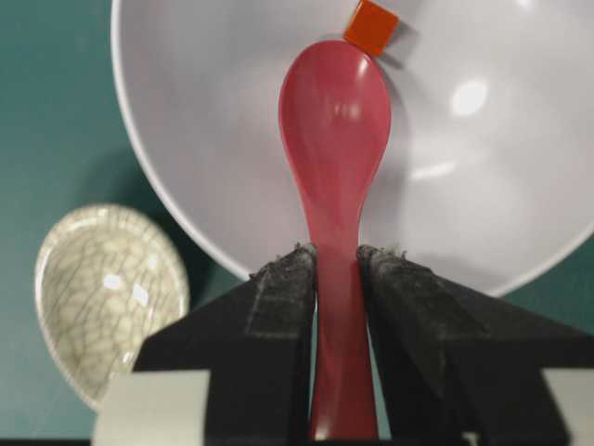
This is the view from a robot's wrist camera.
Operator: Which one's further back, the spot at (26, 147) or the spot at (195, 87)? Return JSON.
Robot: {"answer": "spot at (26, 147)"}
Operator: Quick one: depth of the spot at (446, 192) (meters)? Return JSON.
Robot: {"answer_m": 0.206}
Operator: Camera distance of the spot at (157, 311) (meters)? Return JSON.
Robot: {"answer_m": 0.256}
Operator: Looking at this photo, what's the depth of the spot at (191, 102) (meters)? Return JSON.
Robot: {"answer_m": 0.195}
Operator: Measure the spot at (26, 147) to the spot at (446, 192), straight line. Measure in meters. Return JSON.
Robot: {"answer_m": 0.173}
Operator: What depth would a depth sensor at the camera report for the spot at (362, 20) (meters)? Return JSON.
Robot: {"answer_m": 0.198}
